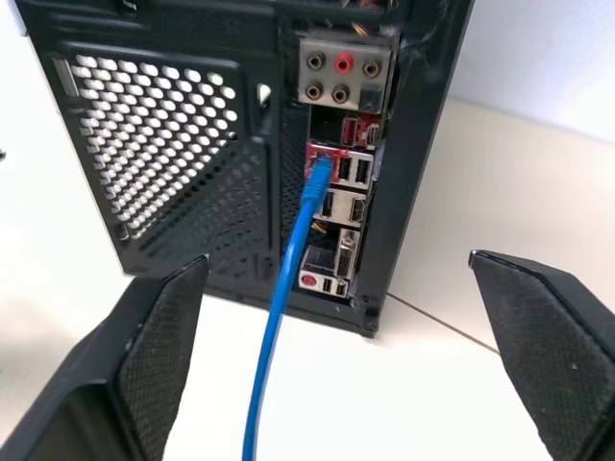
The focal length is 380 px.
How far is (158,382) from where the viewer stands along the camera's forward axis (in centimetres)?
6.9

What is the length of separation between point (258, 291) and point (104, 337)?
19.3 cm

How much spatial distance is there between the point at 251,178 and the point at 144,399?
0.142 metres

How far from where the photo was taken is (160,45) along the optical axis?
0.526 feet

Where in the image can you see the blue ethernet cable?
(288, 288)

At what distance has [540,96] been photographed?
417 millimetres

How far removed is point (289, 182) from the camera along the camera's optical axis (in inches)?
7.55

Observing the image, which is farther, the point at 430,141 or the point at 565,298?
the point at 430,141

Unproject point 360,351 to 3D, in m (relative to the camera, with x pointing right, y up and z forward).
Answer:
(0.037, -0.078, 0.243)

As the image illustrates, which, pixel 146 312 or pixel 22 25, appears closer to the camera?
pixel 146 312

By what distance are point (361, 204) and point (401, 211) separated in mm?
20

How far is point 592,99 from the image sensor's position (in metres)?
0.396

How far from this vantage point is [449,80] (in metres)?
0.141

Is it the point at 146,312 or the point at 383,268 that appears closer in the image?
the point at 146,312

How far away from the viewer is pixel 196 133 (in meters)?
0.184

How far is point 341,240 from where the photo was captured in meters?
0.212

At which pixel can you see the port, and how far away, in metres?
(343, 168), 0.182 metres

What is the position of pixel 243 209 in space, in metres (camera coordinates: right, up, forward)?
(-0.033, 0.012, 0.210)
